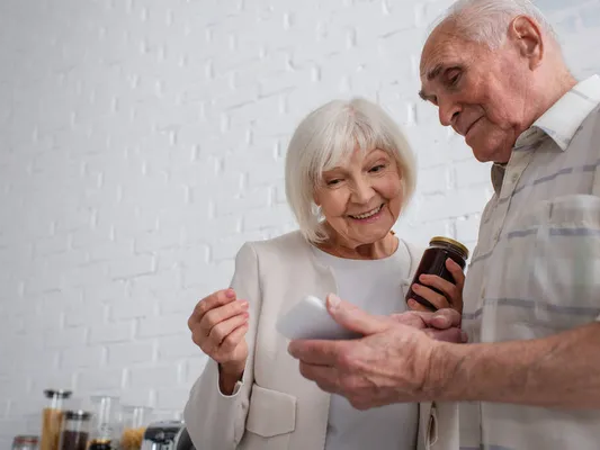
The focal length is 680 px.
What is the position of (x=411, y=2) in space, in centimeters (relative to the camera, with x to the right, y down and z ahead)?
(33, -65, 201)

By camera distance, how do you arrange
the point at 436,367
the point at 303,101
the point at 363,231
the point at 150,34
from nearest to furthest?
the point at 436,367 → the point at 363,231 → the point at 303,101 → the point at 150,34

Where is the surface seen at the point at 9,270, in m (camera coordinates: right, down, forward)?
(-1.16, 0.18, 2.71)

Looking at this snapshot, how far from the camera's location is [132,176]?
2.49 meters

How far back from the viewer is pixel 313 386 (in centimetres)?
117

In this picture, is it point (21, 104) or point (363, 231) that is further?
point (21, 104)

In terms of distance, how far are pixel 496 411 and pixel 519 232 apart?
0.72ft

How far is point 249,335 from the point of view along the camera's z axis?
1.20m

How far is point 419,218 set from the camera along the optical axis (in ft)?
6.03

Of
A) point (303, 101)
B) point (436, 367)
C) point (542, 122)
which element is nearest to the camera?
point (436, 367)

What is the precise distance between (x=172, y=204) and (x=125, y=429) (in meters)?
0.76

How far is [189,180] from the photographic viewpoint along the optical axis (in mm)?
2327

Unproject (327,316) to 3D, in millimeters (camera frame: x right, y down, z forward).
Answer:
(32, 109, 813)

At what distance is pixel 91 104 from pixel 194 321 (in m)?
1.90

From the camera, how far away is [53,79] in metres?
2.89

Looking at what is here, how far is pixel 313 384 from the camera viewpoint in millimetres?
1169

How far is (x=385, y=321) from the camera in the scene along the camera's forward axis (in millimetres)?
823

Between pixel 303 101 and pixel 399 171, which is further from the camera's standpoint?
pixel 303 101

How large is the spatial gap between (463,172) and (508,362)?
1.13 m

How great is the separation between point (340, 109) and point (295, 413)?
0.56m

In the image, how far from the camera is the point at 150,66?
2.59 m

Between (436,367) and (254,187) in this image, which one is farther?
(254,187)

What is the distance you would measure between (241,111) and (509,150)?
140 centimetres
